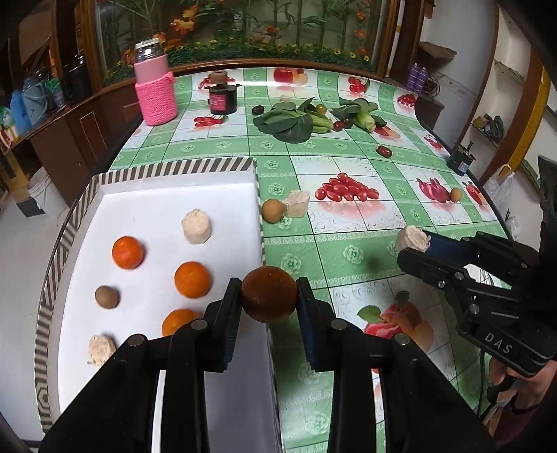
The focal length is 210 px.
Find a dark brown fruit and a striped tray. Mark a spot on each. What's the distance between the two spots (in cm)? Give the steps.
Dark brown fruit: at (269, 294), depth ≈ 9.9 cm
Striped tray: at (163, 170), depth ≈ 22.9 cm
Gap in the image plane ≈ 16.1 cm
Depth gap = 22.9 - 9.9 = 13.0 cm
Total distance = sqrt(gap in the image plane^2 + depth gap^2) = sqrt(16.1^2 + 13.0^2) = 20.7 cm
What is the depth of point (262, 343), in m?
0.152
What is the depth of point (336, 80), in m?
0.459
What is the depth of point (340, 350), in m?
0.064
